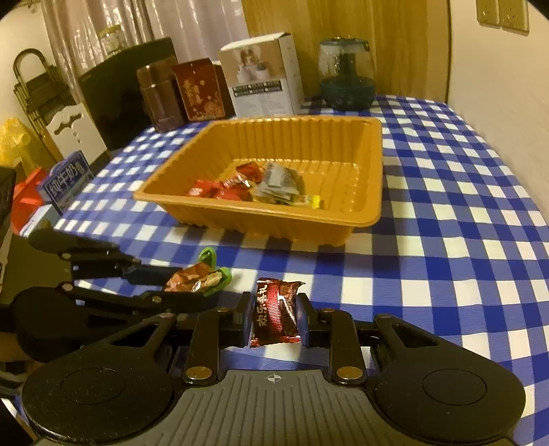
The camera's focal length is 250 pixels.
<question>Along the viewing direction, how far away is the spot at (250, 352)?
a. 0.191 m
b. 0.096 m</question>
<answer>a</answer>
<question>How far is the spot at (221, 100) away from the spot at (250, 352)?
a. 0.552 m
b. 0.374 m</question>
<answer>a</answer>
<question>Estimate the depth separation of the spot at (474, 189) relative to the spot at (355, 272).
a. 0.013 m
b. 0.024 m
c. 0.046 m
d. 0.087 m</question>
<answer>c</answer>
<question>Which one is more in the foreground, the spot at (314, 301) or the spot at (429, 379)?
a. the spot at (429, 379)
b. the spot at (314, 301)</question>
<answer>a</answer>
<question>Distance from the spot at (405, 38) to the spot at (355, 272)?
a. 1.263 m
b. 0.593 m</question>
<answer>b</answer>
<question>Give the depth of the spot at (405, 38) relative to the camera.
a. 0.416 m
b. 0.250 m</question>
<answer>a</answer>
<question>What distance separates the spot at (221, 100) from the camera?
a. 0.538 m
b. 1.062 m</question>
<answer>a</answer>
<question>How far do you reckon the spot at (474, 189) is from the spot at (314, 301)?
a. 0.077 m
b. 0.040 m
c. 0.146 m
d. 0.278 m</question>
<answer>d</answer>
